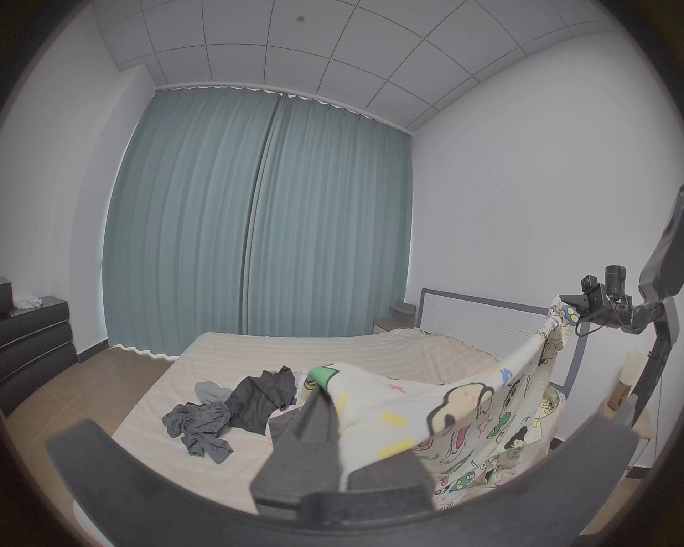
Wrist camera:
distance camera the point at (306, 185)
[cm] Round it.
The range from the camera to the point at (306, 185) is 166 cm.
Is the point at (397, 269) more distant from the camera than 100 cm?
yes
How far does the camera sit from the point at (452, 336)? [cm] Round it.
The estimated depth of the point at (452, 336) from the camera is 140 cm.
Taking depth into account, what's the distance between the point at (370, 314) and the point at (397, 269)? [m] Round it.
The distance separating the point at (370, 314) and the point at (397, 269) is roughly 0.59 m.
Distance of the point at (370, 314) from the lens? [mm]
In camera coordinates, the point at (370, 314) has a depth of 2013 mm.
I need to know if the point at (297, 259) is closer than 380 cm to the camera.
yes
